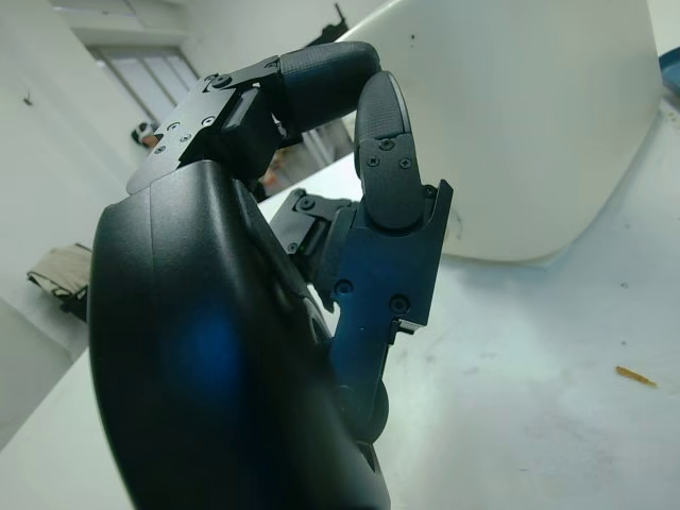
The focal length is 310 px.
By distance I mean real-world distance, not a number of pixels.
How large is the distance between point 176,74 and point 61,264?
2.780 meters

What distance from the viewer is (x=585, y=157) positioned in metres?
0.159

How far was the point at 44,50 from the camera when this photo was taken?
2.005 m

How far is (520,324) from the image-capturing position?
16.1 centimetres

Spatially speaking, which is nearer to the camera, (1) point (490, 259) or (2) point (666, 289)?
(2) point (666, 289)

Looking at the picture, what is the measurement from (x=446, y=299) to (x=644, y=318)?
0.297 feet

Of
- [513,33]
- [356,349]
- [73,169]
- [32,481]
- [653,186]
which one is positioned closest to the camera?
[356,349]

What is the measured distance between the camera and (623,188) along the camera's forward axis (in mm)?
189

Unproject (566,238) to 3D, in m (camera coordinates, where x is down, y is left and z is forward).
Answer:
(-0.004, -0.125, 0.167)

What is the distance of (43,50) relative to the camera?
78.66 inches

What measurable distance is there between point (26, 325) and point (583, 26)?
2.056 metres

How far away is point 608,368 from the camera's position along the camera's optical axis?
0.125m

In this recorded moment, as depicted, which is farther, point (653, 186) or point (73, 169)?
point (73, 169)

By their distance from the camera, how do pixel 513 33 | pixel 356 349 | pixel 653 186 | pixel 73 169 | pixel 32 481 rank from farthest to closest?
1. pixel 73 169
2. pixel 32 481
3. pixel 653 186
4. pixel 513 33
5. pixel 356 349

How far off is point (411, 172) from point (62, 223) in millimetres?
2261

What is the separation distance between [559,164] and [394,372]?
13.6 cm

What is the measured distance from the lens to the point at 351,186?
17.66 inches

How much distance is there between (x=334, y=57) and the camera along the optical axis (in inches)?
4.07

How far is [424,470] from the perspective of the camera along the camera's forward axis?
13.4cm

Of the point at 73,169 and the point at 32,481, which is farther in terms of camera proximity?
the point at 73,169

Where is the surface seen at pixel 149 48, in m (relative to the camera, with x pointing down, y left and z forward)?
(-2.054, 1.892, 3.238)

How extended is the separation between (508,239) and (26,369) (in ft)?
6.457

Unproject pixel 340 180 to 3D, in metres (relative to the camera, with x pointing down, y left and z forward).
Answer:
(-0.105, -0.013, 0.494)
